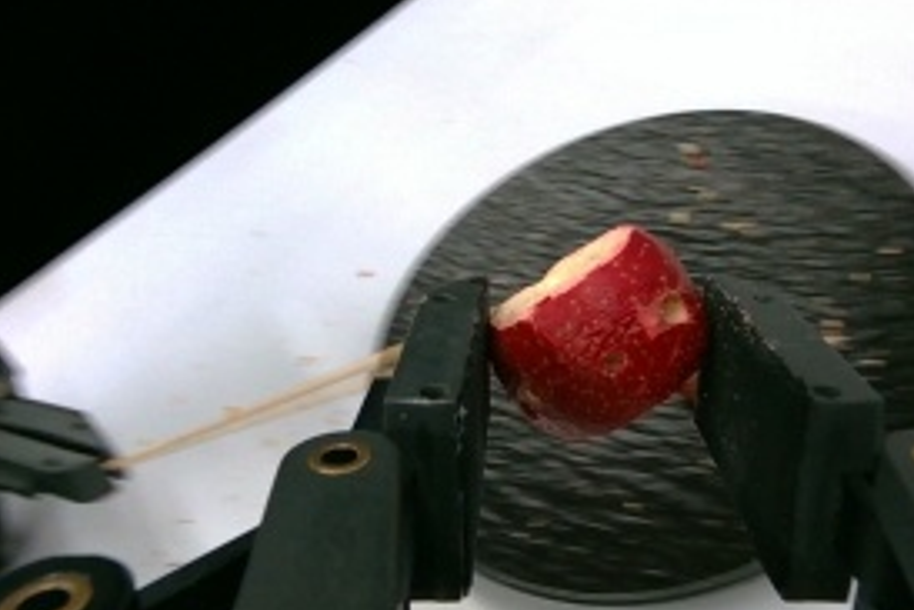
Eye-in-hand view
estimated width of the red hollowed fruit at (x=598, y=331): 3 cm
the black round plate at (x=782, y=208)–the thin wooden skewer at (x=275, y=405) distance: 23 cm
camera depth of the thin wooden skewer at (x=275, y=405): 33 cm
